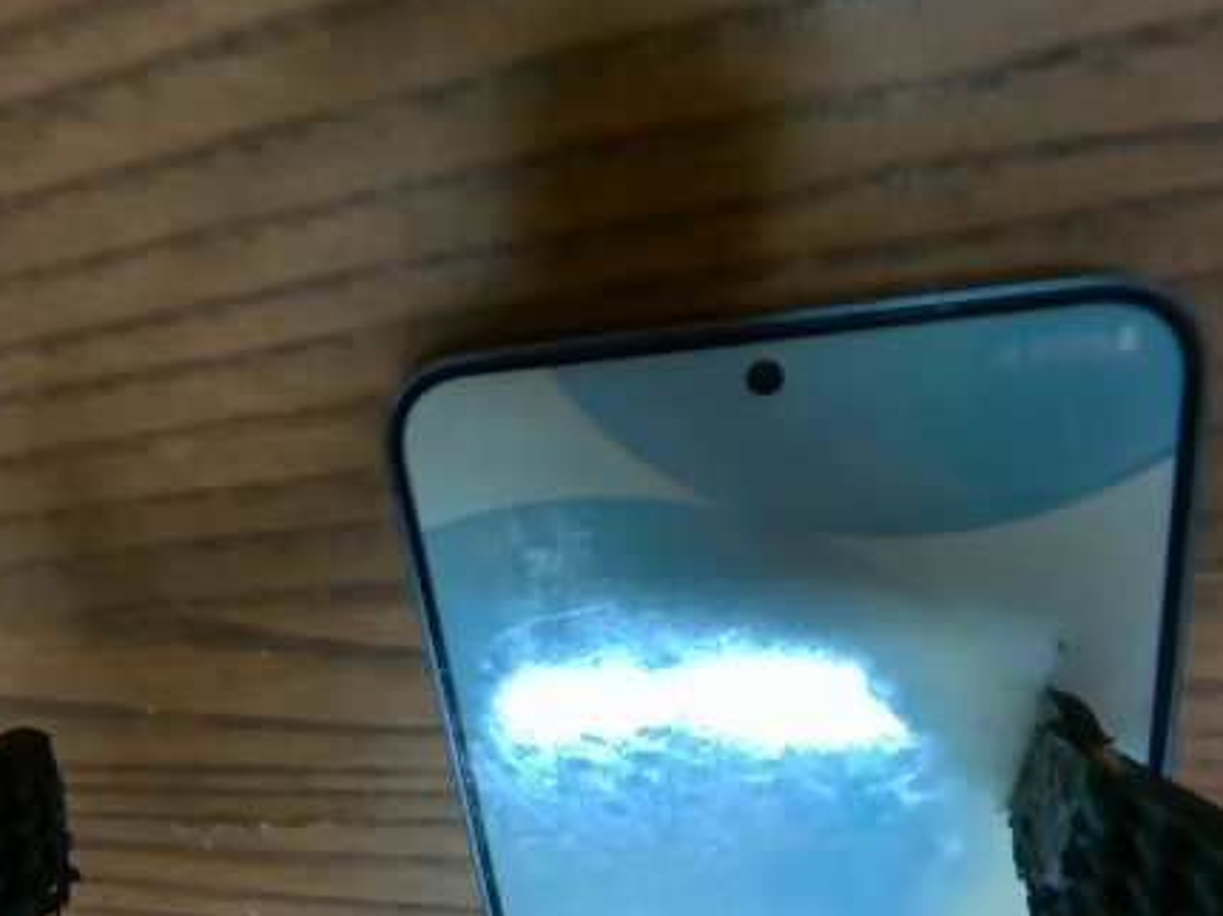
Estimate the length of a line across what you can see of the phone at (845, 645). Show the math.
Actual size ≈ 7.7 cm
Edges: (441, 697), (1180, 603)
Size in the image = √((1180 − 441)² + (697 − 603)²) = 745 px
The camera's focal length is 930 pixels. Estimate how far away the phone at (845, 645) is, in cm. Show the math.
Distance = focal length × actual size ÷ size in the image = 930 × 7.7 ÷ 745 = 9.6 cm
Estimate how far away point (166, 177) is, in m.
0.095
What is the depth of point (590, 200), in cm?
9.0
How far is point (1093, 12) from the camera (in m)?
0.079
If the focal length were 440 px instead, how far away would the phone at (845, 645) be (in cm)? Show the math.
Distance = focal length × actual size ÷ size in the image = 440 × 7.7 ÷ 745 = 4.5 cm
